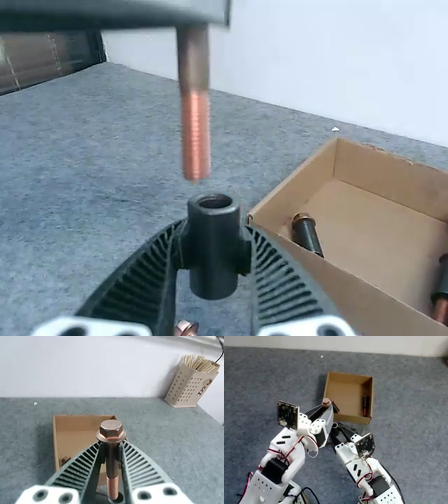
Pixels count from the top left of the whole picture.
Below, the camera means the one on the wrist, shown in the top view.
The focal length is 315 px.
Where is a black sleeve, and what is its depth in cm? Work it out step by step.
Position in the image: (211, 245)
Edge pixels: (216, 193), (216, 299)
Apparent size = 299 - 193 = 106 px
True size: about 3.8 cm
Depth = focal length * true size / apparent size = 315 * 3.8 / 106 = 11.3 cm
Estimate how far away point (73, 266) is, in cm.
26.0
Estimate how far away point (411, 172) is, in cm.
28.9
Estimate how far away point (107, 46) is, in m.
0.71
